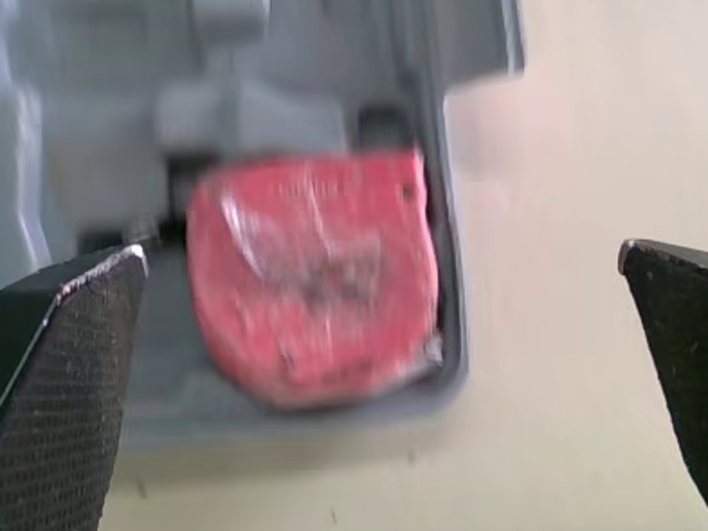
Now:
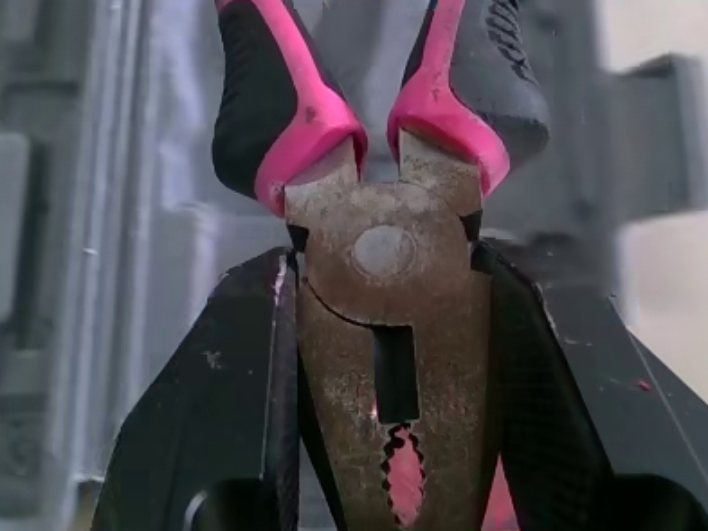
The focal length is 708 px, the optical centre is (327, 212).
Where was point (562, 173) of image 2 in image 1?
[389, 47]
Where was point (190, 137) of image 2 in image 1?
[3, 15]
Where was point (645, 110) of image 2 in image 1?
out of view
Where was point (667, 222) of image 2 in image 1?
[488, 93]
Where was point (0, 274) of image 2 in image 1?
out of view
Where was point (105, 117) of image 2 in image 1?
out of view
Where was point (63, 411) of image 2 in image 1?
out of view
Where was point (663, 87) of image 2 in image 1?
out of view
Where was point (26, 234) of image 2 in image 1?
out of view
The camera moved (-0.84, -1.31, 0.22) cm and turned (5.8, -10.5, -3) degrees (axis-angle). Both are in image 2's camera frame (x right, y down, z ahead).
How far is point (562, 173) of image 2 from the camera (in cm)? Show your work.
Same point in image 1: (389, 47)
Lens distortion: small
With the camera's turn undone = (389, 47) rotated by (-5.8, 10.5, 3) degrees = (528, 124)
Disparity in y = 124 − 173 = -49 px
Pixels from centre = 124 − 212 = -88 px
Depth = (focal length × move down − pixels from centre × move ahead) ÷ disparity = (708 × (-1.31) − (-88) × 0.22) ÷ (-49) = (-927.48 − (-19.36)) ÷ (-49) = -908.12 ÷ (-49) = 18.5 cm
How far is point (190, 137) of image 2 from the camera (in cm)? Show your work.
Same point in image 1: (3, 15)
Lens distortion: small
With the camera's turn undone = (3, 15) rotated by (-5.8, 10.5, 3) degrees = (162, 88)
Disparity in y = 88 − 137 = -49 px
Pixels from centre = 88 − 212 = -124 px
Depth = (focal length × move down − pixels from centre × move ahead) ÷ disparity = (708 × (-1.31) − (-124) × 0.22) ÷ (-49) = (-927.48 − (-27.28)) ÷ (-49) = -900.2 ÷ (-49) = 18.4 cm
